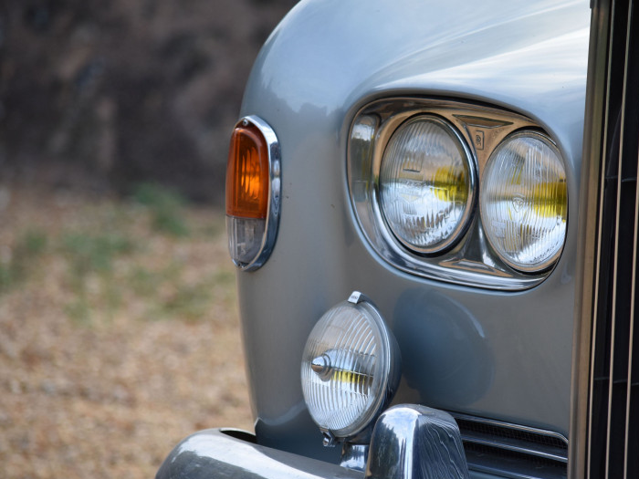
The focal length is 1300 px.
**Question:** Can you tell how far the yellow tinted headlight lens @ x=525, y=201 is from the camera?
**Answer:** roughly 4 feet

**Question:** Estimate the camera's range to the round fog lamp @ x=349, y=367.
**Answer:** roughly 4 feet

**Question:** Compute the depth of the chrome indicator trim ring in camera coordinates.
**Answer:** roughly 5 feet

**Question:** How long would a straight line from the yellow tinted headlight lens @ x=525, y=201 to the amber turn signal lamp @ x=252, y=192 be?
**Answer:** roughly 1 foot

**Question:** How far is the dual headlight assembly from me, looking through this camera?
**Answer:** roughly 4 feet

**Question:** depth of the amber turn signal lamp @ x=252, y=192
**Answer:** roughly 5 feet

**Question:** Can you tell how far the chrome headlight bezel is from the camera?
**Answer:** roughly 4 feet

